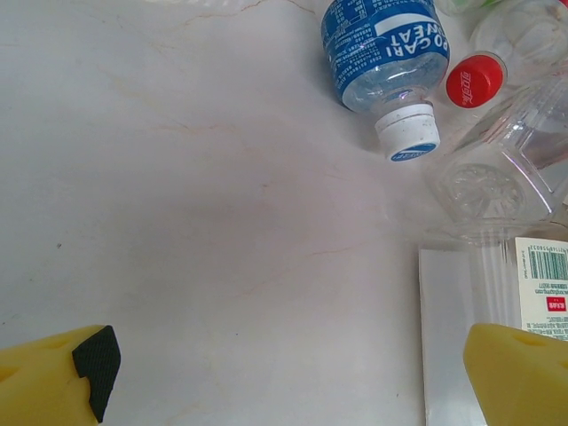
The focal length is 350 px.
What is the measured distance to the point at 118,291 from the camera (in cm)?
15.2

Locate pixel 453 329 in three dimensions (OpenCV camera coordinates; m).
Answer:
(0.098, 0.069, 0.202)

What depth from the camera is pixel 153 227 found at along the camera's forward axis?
0.163 m

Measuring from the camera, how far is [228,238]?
0.572ft

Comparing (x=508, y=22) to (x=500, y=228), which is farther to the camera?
(x=508, y=22)

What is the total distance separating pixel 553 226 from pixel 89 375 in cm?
19.6

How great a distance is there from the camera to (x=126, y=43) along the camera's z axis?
0.181 meters

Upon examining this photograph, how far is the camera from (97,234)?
15.4cm

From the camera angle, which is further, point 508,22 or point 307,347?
point 508,22

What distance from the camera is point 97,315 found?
0.146 metres

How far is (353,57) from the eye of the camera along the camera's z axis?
0.610 feet

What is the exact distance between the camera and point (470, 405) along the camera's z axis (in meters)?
0.196

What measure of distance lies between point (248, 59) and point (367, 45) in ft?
0.224

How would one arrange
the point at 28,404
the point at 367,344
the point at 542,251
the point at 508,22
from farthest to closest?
1. the point at 508,22
2. the point at 367,344
3. the point at 542,251
4. the point at 28,404

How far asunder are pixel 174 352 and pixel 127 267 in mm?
43

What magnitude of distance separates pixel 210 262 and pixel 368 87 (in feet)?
0.408

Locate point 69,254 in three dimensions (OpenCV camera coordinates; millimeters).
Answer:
(-92, 18, 149)
